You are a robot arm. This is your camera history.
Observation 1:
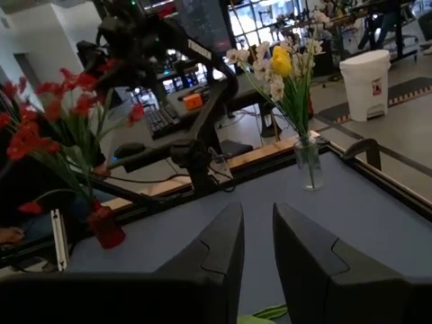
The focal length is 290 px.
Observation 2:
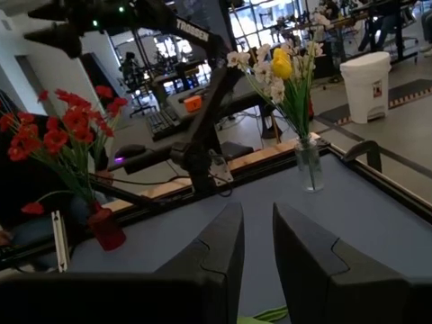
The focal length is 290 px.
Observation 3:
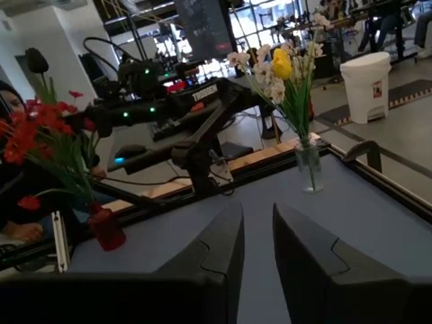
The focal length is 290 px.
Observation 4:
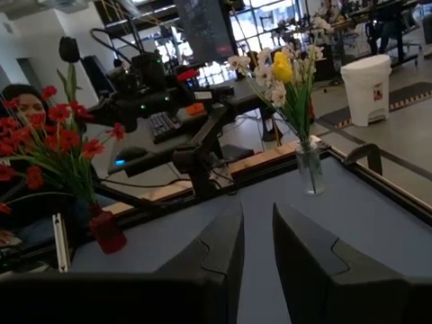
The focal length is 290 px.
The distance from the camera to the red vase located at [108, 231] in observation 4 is 70cm.
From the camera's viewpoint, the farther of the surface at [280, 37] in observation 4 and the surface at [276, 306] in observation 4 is the surface at [280, 37] in observation 4.
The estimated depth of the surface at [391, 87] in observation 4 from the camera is 374cm.
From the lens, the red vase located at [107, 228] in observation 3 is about 70cm away.
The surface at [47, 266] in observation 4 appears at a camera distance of 81cm.
